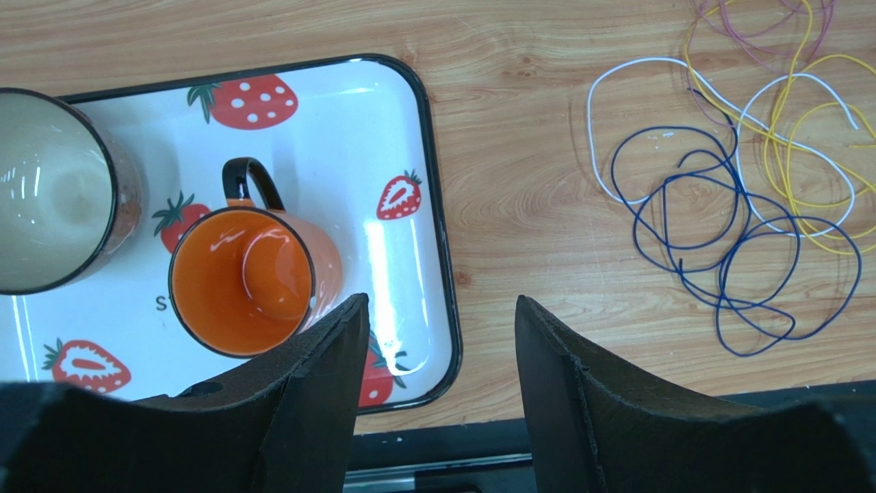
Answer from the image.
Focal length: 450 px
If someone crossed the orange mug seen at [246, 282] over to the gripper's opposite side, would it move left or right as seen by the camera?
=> Right
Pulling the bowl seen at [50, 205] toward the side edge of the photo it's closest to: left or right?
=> Left
